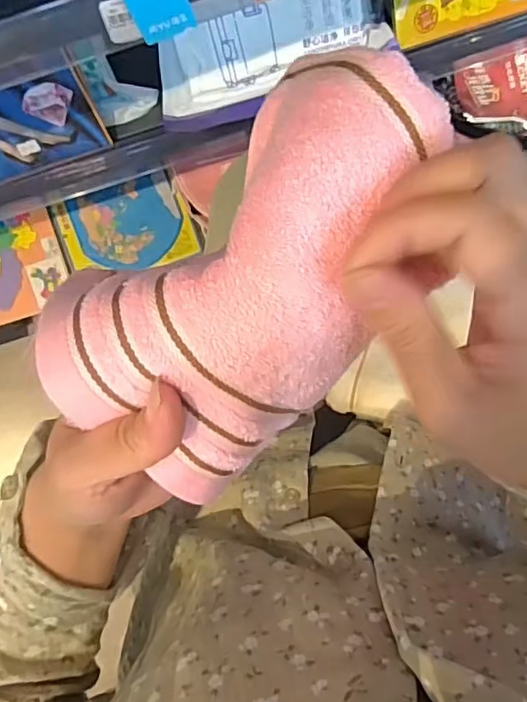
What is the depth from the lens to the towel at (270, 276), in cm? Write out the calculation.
Edges: (75, 426), (432, 87)
Real size across the line of sight ≈ 17.4 cm
Size in pixels = sqrt((432 - 75)^2 + (426 - 87)^2) = 492 px
Focal length ≈ 560 px
Distance from the camera = focal length * real size / size in pixels = 560 * 17.4 / 492 = 19.8 cm
